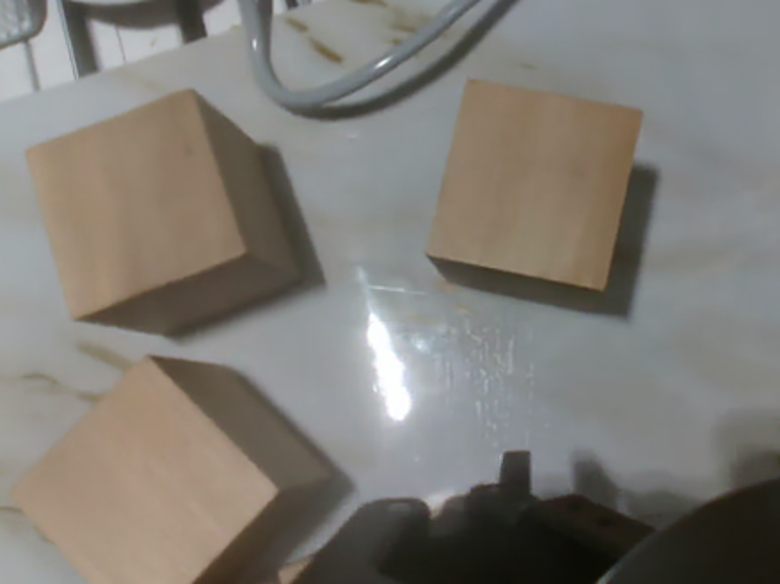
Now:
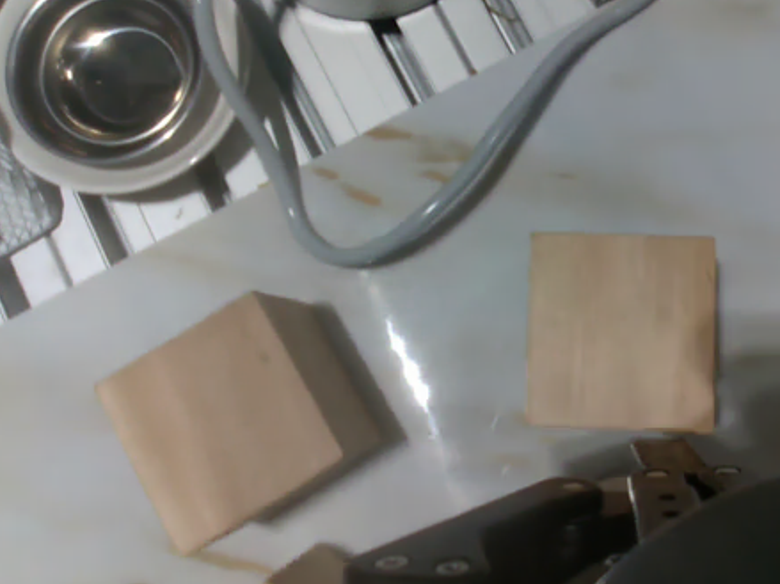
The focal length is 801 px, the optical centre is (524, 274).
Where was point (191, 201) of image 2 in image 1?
[166, 32]
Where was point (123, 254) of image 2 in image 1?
[94, 70]
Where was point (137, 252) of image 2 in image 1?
[107, 70]
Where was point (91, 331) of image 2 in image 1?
[47, 134]
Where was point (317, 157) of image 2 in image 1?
[292, 8]
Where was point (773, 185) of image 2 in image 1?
[726, 107]
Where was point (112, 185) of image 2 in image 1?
out of view
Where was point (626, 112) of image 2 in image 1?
[596, 15]
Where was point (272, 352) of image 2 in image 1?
[198, 147]
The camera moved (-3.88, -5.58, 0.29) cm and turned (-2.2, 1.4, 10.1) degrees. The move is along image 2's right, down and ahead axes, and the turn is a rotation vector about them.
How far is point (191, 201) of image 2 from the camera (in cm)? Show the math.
Match in image 1: (166, 32)
Lens distortion: small
With the camera's turn undone = (166, 32) rotated by (2.2, -1.4, -10.1) degrees = (98, 65)
Shift in y = 65 - 201 = -136 px
Pixels from centre = 65 - 274 = -209 px
Depth = (focal length * move down - pixels from centre * move ahead) / shift = (801 * (-5.58) - (-209) * 0.29) / (-136) = (-4469.58 - (-60.61)) / (-136) = -4408.97 / (-136) = 32.4 cm
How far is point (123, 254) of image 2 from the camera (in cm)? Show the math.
Match in image 1: (94, 70)
Lens distortion: small
With the camera's turn undone = (94, 70) rotated by (2.2, -1.4, -10.1) degrees = (32, 116)
Shift in y = 116 - 254 = -138 px
Pixels from centre = 116 - 274 = -158 px
Depth = (focal length * move down - pixels from centre * move ahead) / shift = (801 * (-5.58) - (-158) * 0.29) / (-138) = (-4469.58 - (-45.82)) / (-138) = -4423.76 / (-138) = 32.1 cm
